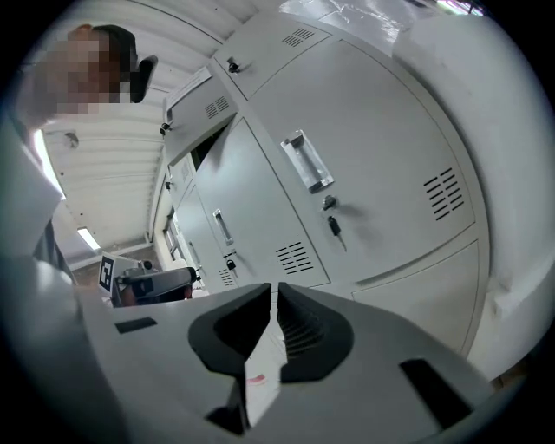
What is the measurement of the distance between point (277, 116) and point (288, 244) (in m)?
0.263

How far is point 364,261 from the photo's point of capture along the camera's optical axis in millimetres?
184

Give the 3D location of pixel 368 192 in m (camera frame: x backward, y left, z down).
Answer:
(-0.169, -0.132, -0.038)

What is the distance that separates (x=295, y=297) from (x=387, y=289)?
0.221m

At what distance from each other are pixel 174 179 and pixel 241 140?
490 mm

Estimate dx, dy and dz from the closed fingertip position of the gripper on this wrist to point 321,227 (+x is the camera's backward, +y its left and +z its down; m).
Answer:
(-0.116, -0.083, -0.037)

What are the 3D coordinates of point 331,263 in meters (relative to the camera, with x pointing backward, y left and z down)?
(-0.228, -0.100, 0.084)

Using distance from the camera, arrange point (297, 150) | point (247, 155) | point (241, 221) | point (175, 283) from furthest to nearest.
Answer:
point (241, 221), point (247, 155), point (297, 150), point (175, 283)

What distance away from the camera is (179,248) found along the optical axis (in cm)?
259.4

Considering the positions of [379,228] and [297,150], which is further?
[297,150]

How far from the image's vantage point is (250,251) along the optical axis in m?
0.331

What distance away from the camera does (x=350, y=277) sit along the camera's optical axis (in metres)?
0.200

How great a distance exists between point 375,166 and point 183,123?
0.513 m

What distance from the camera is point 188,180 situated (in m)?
0.451

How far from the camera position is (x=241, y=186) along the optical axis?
306 mm

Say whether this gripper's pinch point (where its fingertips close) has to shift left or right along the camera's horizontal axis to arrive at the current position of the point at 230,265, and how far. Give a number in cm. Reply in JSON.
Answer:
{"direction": "left", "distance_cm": 12.1}

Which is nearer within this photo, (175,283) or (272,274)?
(175,283)

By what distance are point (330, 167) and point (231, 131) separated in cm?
27.1

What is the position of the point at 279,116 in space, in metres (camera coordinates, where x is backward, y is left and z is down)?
(-0.222, -0.003, -0.202)

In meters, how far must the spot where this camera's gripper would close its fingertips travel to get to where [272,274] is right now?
0.217

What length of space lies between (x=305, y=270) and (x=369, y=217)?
16.2 cm

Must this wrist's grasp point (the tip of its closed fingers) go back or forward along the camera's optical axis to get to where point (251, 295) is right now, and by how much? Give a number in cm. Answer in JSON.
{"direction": "back", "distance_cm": 2.2}

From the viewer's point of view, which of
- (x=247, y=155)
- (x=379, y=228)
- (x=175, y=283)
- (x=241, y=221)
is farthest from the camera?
(x=241, y=221)

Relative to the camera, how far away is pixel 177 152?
30.1 centimetres

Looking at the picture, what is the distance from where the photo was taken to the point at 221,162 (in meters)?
0.330

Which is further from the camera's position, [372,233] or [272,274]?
[272,274]

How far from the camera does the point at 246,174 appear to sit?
11.47 inches
